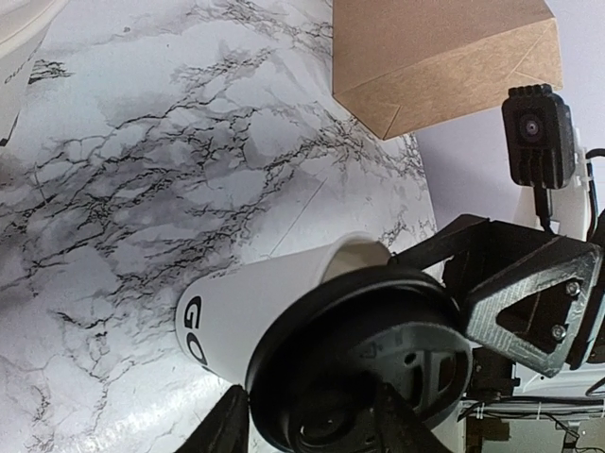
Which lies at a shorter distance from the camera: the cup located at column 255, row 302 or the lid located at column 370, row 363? the lid
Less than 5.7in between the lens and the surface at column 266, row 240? no
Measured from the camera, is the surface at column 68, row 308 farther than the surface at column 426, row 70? no
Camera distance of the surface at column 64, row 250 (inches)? roughly 5.1in
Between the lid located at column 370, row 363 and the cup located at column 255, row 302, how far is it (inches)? roughly 2.1in
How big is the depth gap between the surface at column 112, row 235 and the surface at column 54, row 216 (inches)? roughly 1.0in
